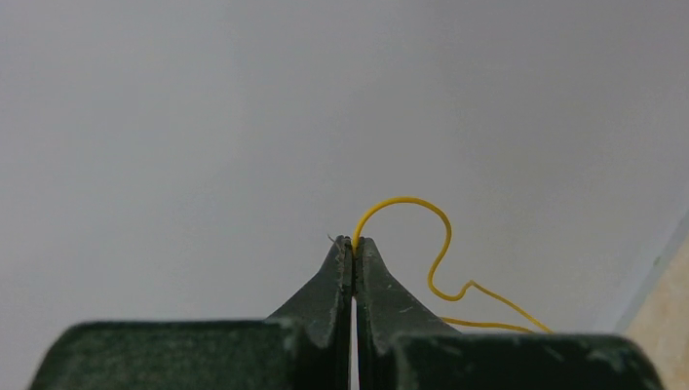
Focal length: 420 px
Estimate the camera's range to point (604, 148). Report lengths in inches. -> 19.7 in
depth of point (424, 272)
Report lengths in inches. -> 20.5 in
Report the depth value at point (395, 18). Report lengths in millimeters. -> 440 mm
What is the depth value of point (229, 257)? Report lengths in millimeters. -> 492 mm
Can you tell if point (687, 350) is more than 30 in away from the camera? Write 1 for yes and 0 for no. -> 0
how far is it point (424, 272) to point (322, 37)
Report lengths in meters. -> 0.299 m
